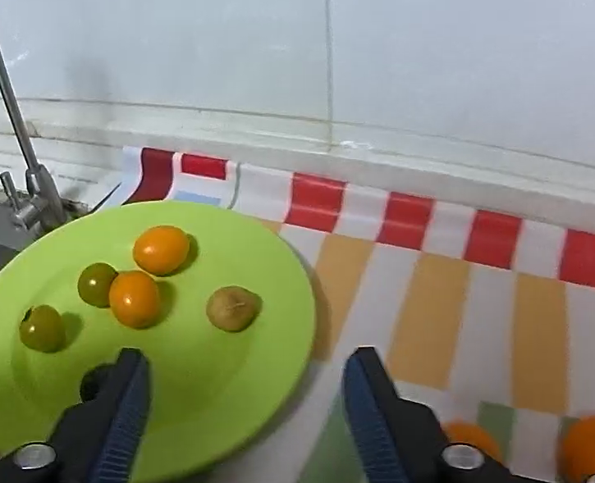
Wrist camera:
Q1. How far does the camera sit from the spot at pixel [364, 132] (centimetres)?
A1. 35.9 centimetres.

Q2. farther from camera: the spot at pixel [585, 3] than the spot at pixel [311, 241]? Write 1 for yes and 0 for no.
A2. 0

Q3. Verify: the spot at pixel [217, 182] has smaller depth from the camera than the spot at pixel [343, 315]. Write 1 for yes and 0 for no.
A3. 0

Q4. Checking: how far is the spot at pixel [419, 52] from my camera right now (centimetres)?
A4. 30.8 centimetres.

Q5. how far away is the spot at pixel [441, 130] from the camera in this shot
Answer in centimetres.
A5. 33.8 centimetres.

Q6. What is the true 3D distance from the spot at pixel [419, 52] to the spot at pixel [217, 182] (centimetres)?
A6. 18.6 centimetres.

